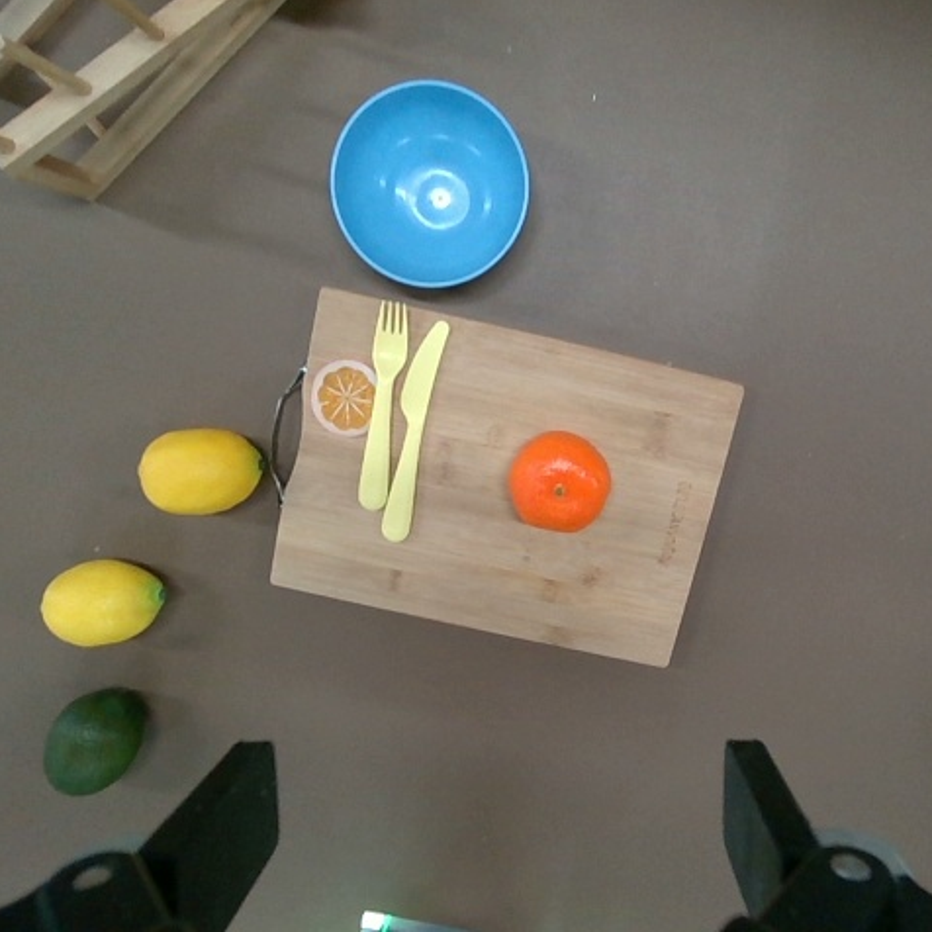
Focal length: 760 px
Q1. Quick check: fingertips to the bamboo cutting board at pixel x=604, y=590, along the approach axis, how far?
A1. ~439 mm

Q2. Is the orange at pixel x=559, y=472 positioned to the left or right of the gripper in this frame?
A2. right

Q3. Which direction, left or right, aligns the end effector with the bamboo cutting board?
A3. right

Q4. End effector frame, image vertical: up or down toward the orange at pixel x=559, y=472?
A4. up

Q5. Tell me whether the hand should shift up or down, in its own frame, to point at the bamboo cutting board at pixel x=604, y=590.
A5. down

